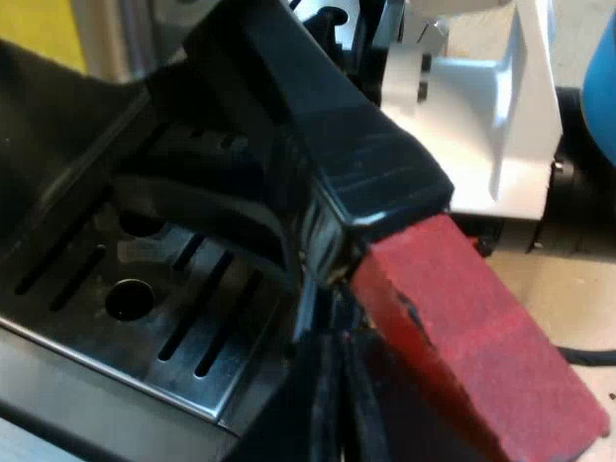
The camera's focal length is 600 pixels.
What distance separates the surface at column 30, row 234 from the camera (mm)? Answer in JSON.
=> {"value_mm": 249}
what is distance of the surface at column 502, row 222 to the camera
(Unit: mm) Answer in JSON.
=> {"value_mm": 202}
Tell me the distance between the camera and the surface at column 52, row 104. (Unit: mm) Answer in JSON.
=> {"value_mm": 243}
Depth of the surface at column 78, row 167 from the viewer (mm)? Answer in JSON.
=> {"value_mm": 271}
